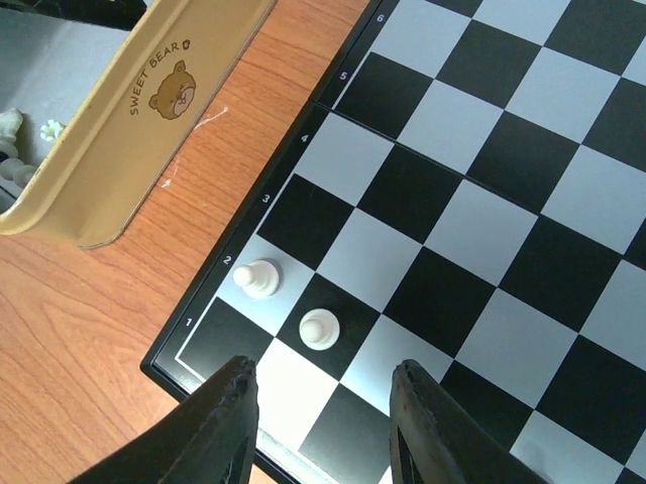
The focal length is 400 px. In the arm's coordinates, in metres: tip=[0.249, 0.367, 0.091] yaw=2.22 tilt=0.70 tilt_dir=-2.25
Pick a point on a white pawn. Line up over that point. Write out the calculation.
White pawn: at (258, 277)
Spot straight below the gripper: (360, 352)
Error right in the picture ≈ -0.039 m
Error up in the picture ≈ 0.030 m
Picture right, in the arm's axes = (cos(yaw), sin(yaw)) = (cos(2.22), sin(2.22)) = (-0.605, 0.797)
Picture up, in the arm's axes = (-sin(yaw), cos(yaw)) = (-0.797, -0.605)
Move = error right × picture right + error up × picture up = -0.039 × (-0.605, 0.797) + 0.030 × (-0.797, -0.605) = (0.000, -0.049) m
New position = tip + move = (0.249, 0.367) + (0.000, -0.049) = (0.249, 0.318) m
Length of the move = √(0.000² + (-0.049)²) = 0.049 m
Lined up before moving (within 0.02 m)? 0.049 ≥ 0.02, so no
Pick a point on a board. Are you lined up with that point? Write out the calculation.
Board: at (449, 199)
Spot straight below the gripper: (360, 352)
Error right in the picture ≈ 0.037 m
Error up in the picture ≈ 0.060 m
Picture right, in the arm's axes = (cos(yaw), sin(yaw)) = (cos(2.22), sin(2.22)) = (-0.605, 0.797)
Picture up, in the arm's axes = (-sin(yaw), cos(yaw)) = (-0.797, -0.605)
Move = error right × picture right + error up × picture up = 0.037 × (-0.605, 0.797) + 0.060 × (-0.797, -0.605) = (-0.070, -0.007) m
New position = tip + move = (0.249, 0.367) + (-0.070, -0.007) = (0.179, 0.360) m
Length of the move = √((-0.070)² + (-0.007)²) = 0.070 m
Lined up (within 0.02 m)? 0.070 ≥ 0.02, so no
